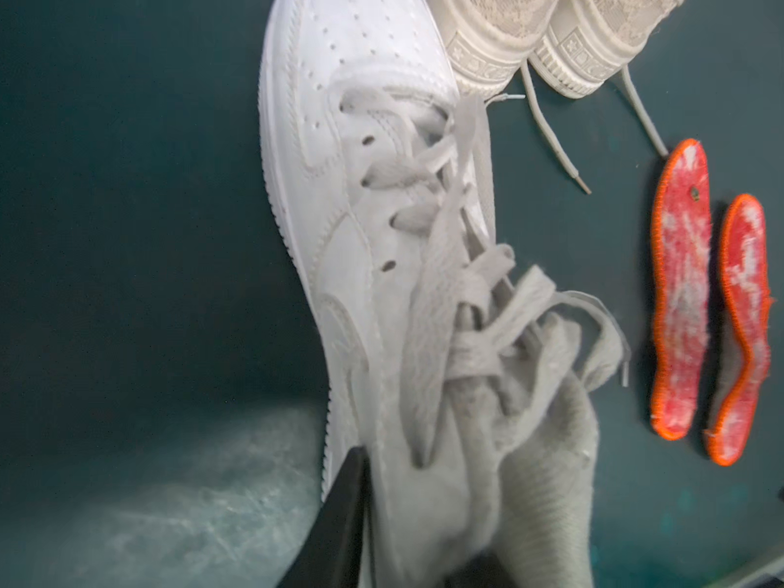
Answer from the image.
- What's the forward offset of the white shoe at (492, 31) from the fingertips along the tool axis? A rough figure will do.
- 121mm.
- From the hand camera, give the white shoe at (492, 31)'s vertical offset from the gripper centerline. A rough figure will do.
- Up by 118mm.
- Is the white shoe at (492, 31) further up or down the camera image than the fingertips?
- Up.
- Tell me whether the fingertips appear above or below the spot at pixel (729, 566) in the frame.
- Above.
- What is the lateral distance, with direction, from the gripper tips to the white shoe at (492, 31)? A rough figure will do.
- Right by 42mm.
